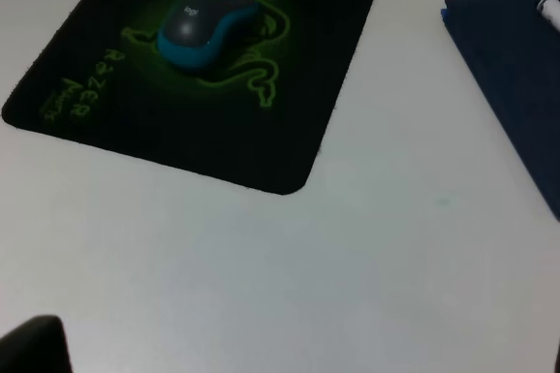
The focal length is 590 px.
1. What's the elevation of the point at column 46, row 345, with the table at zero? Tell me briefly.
Measured up from the table, the point at column 46, row 345 is at 25.1 centimetres.
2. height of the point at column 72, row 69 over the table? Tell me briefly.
The point at column 72, row 69 is 0.0 centimetres above the table.
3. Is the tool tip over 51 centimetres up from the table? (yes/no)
no
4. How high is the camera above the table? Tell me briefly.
The lens's height over the table is 34.6 centimetres.
